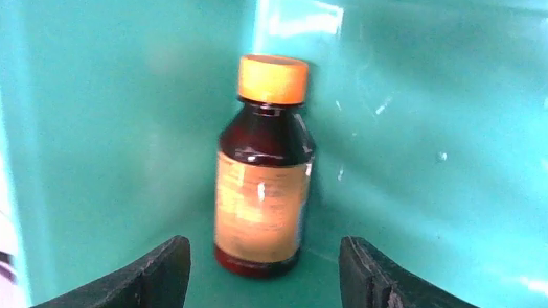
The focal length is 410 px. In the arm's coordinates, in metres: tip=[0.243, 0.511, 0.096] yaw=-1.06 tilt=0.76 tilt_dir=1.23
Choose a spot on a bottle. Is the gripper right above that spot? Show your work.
Bottle: pixel (266, 145)
Going straight down, the gripper lands at: (342, 190)
Gap right in the picture ~ -0.019 m
Gap up in the picture ~ 0.028 m
Picture right, in the arm's axes = (cos(yaw), sin(yaw)) = (cos(-1.06), sin(-1.06)) = (0.489, -0.872)
Picture up, in the arm's axes = (-sin(yaw), cos(yaw)) = (0.872, 0.489)
Move = gap right * picture right + gap up * picture up = -0.019 * (0.489, -0.872) + 0.028 * (0.872, 0.489) = (0.015, 0.030) m
Goal = tip + move = (0.243, 0.511) + (0.015, 0.030) = (0.258, 0.541) m
Distance to move = sqrt(0.015**2 + 0.030**2) = 0.034 m
Lined up (within 0.02 m)? 0.034 >= 0.02, so no
